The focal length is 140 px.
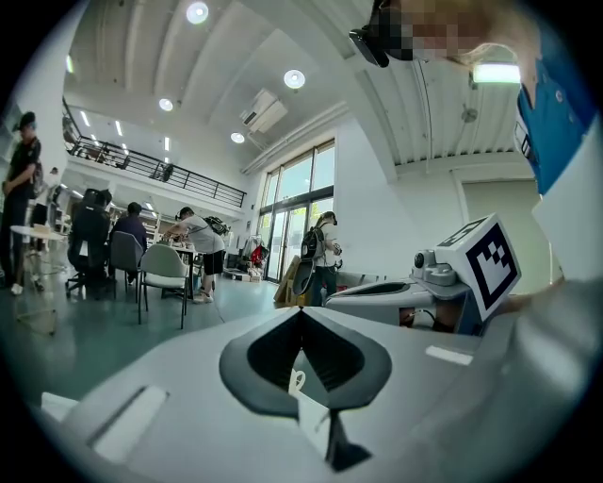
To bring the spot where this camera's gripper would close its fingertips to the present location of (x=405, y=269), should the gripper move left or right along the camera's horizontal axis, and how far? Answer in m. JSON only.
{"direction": "right", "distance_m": 1.620}

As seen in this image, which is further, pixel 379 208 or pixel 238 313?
pixel 379 208

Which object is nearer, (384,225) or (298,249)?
(384,225)

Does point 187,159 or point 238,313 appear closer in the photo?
point 238,313

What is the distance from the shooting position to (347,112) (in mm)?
2923

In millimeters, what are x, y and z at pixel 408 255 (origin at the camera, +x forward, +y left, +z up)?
(1847, -1677, -282)

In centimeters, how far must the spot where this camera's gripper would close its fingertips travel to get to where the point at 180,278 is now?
171.7

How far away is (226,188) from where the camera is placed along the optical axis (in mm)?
5544

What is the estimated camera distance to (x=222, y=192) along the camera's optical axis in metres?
5.44

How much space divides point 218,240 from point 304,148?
392.6 cm

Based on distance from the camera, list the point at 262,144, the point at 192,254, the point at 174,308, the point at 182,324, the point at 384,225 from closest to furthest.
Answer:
the point at 182,324
the point at 174,308
the point at 192,254
the point at 384,225
the point at 262,144

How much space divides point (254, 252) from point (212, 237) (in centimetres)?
233.3

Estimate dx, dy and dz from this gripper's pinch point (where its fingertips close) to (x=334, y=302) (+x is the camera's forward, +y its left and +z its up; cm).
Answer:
(2.8, -2.8, -1.5)

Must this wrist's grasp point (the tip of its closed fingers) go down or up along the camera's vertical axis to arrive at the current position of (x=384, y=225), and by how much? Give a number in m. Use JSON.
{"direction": "up", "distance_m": 0.239}

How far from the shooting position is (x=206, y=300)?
73.51 inches

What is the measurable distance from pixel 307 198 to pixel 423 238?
2.89 m

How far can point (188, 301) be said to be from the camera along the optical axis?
5.458 ft

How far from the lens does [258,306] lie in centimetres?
216.4

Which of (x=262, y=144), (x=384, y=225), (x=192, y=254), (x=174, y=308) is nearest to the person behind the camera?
(x=174, y=308)

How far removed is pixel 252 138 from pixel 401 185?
206.83 inches

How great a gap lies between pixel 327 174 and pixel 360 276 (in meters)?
2.86

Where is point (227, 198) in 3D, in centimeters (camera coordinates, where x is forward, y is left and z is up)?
(560.9, 309.4, 165.4)

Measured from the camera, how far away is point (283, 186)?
4897 mm

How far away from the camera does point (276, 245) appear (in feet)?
14.84

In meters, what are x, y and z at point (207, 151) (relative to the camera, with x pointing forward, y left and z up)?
(4.733, 3.799, 3.553)

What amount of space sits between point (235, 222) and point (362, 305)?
690.0cm

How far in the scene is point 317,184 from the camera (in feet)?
12.42
